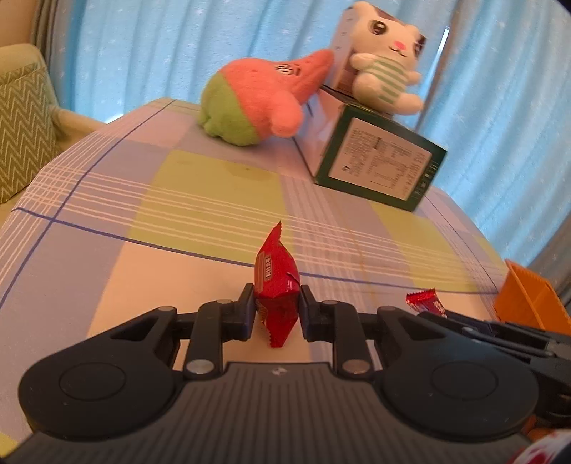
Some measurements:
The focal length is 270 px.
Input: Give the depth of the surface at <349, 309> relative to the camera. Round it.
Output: 4 inches
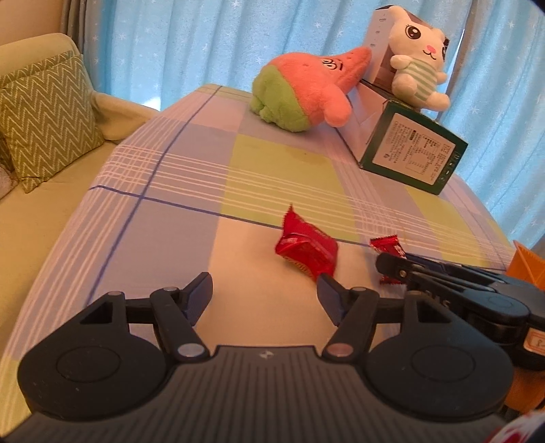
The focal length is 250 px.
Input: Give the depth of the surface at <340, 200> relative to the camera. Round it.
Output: 12 inches
